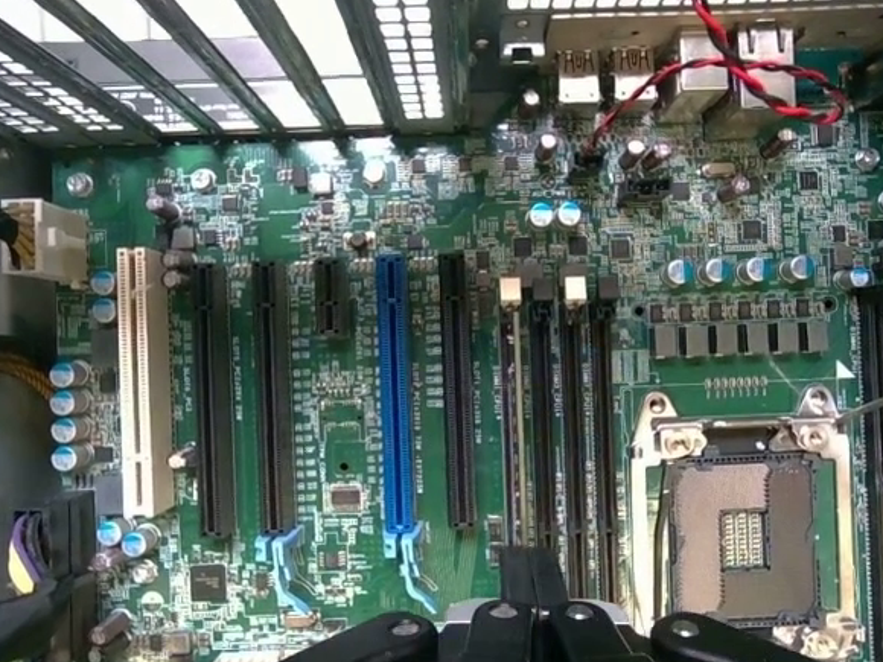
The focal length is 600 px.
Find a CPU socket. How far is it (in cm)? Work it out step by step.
Position in the image: (743, 525)
Endpoints: (630, 509), (852, 507)
Size in pixels = sqrt((852 - 630)^2 + (509 - 507)^2) = 222 px
Actual size: about 7.8 cm
Distance = focal length * actual size / size in pixels = 600 * 7.8 / 222 = 21.1 cm
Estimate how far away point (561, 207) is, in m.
0.197
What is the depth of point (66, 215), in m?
0.190
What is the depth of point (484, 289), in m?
0.205
